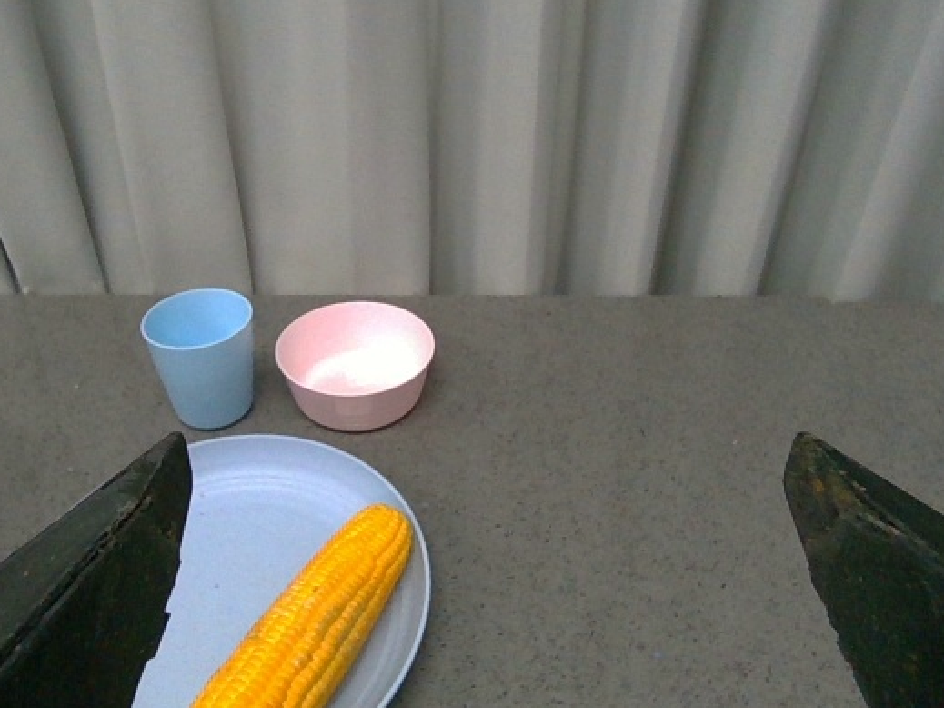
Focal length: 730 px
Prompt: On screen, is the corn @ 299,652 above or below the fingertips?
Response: The corn @ 299,652 appears below the fingertips in the photo.

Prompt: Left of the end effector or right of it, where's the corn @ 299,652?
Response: Going by the photo, left.

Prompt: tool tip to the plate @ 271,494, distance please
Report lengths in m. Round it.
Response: Approximately 0.40 m.

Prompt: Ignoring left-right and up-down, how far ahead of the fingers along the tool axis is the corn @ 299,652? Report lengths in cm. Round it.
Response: Around 13 cm forward.

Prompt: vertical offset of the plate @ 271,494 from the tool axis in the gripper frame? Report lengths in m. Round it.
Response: It's 0.28 m down.

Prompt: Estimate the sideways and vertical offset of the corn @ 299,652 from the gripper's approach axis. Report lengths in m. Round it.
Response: The gripper should go 0.06 m left and 0.24 m down.

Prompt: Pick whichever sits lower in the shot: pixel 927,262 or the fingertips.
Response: The fingertips are lower in the shot.

